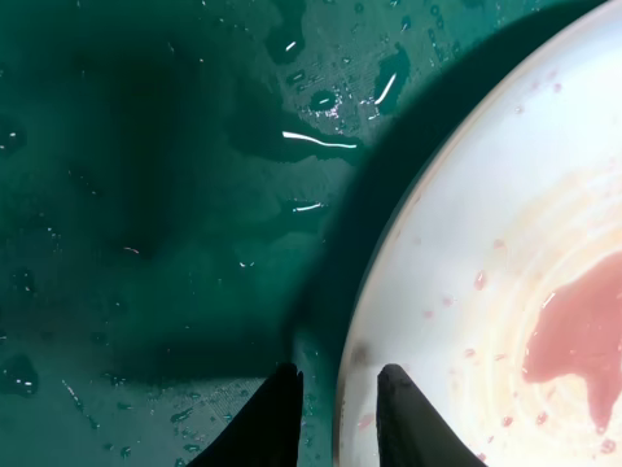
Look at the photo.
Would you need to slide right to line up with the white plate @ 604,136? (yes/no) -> Yes.
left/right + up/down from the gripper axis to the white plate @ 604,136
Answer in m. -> right 0.071, then up 0.047
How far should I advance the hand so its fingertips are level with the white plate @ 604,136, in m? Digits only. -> 0.040
